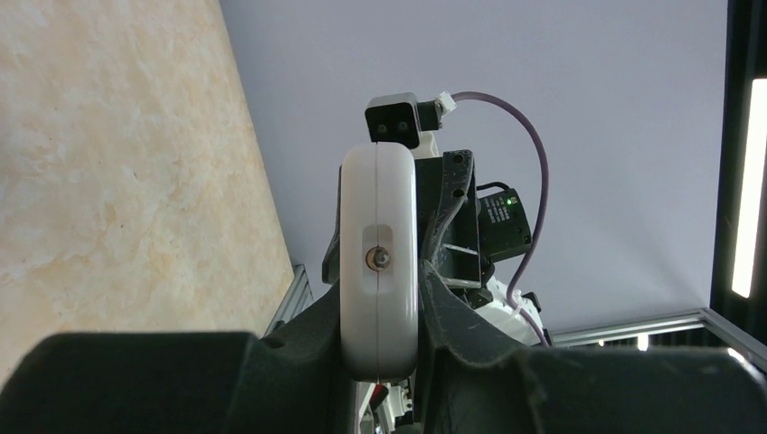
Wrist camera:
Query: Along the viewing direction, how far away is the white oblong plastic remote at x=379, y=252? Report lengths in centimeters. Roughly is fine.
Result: That's 9 cm.
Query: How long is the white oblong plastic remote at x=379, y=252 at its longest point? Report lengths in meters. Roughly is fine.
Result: About 0.05 m.
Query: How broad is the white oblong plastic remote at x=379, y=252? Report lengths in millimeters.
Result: Approximately 17 mm.
